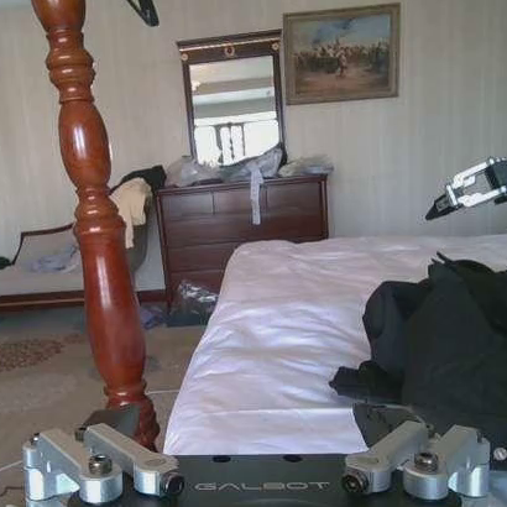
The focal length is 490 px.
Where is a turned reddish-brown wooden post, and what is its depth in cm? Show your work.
Position in the image: (115, 332)
Endpoints: (75, 225), (119, 217)
Size in the image = sqrt((119 - 75)^2 + (225 - 217)^2) = 45 px
Actual size: about 7.3 cm
Distance = focal length * actual size / size in the image = 490 * 7.3 / 45 = 79.5 cm
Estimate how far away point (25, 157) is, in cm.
383.4
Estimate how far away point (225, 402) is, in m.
0.567
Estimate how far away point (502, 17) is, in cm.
338.2
